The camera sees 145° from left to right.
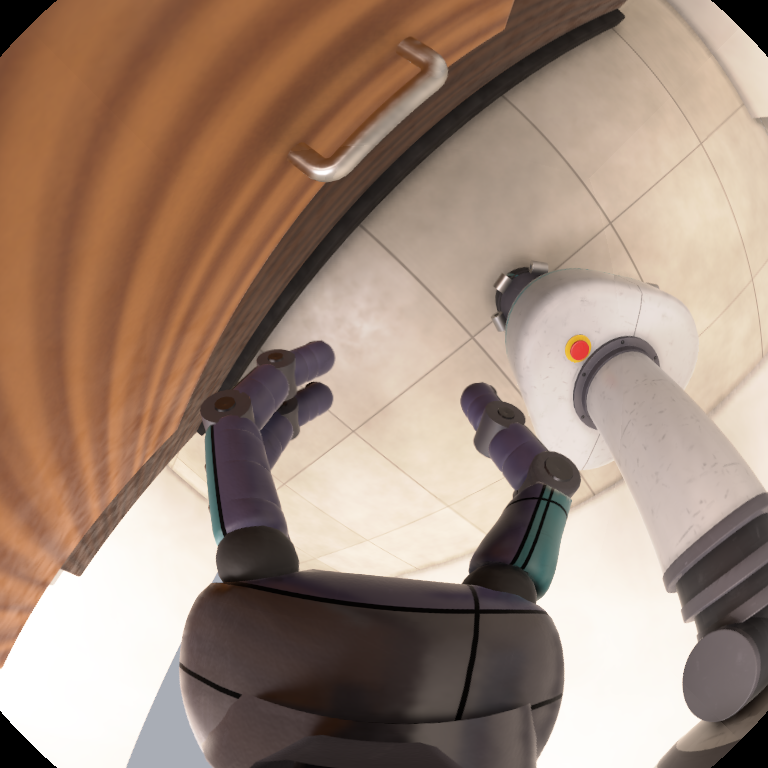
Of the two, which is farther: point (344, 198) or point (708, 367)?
point (708, 367)

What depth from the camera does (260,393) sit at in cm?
6.5

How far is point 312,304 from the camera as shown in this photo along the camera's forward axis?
72.9cm

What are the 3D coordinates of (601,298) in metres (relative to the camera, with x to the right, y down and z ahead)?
(0.326, -0.128, 0.362)

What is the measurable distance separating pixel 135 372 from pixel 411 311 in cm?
58.8

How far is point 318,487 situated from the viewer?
108.9 cm

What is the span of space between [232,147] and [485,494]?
1.08 metres

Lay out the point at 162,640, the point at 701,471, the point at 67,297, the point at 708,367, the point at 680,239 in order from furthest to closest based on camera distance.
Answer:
the point at 162,640 > the point at 708,367 > the point at 680,239 > the point at 701,471 > the point at 67,297

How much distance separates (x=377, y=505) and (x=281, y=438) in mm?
1097

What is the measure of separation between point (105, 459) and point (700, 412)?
27.59 inches

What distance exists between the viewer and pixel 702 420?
8.19 inches

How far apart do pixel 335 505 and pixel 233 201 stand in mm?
1145

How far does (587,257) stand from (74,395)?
0.85m

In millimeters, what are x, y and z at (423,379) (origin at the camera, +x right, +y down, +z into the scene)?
(102, -12, 781)

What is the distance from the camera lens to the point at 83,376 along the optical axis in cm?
13.2

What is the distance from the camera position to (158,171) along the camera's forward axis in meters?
0.09

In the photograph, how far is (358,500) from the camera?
1.08 meters

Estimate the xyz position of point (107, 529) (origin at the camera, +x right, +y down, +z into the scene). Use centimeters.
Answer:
(-74.1, 39.0, 50.6)

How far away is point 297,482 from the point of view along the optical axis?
110.0 cm

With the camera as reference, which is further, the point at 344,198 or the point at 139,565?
the point at 139,565

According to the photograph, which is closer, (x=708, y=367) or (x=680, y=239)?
(x=680, y=239)

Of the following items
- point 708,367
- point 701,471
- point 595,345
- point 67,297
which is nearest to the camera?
point 67,297

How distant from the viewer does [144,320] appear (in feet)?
0.56
